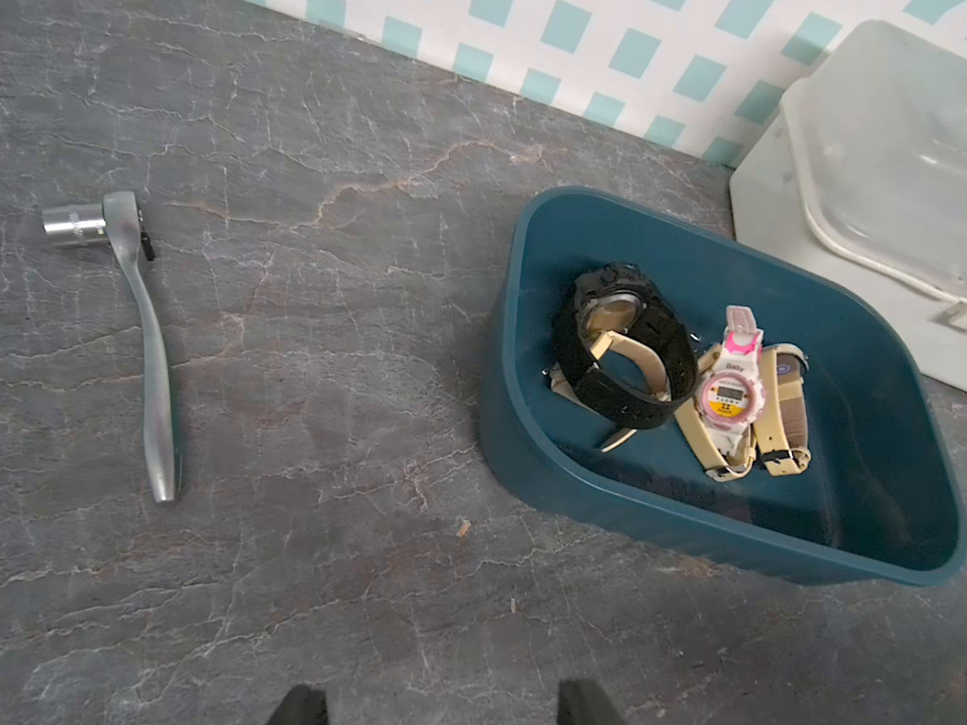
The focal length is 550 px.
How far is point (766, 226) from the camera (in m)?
0.391
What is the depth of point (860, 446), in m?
0.326
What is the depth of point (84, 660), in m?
0.199
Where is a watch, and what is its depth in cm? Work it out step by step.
Location: (616, 305)
Endpoints: (575, 281), (667, 419)
Span in pixels = √((667 - 575)² + (419 - 281)²) = 166 px
Real span ≈ 8.2 cm
Distance from the camera = focal length × real span / span in pixels = 550 × 8.2 / 166 = 27.2 cm
